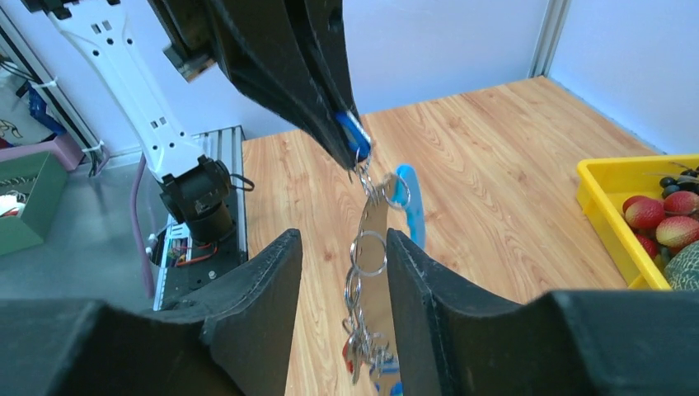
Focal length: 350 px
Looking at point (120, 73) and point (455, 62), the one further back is point (455, 62).
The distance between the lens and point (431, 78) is 814 millimeters.
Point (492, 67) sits 831 millimeters from the camera.
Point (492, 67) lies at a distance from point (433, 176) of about 395 millimeters.
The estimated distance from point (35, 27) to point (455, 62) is 792 millimeters.
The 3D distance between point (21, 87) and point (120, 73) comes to 422 millimeters.
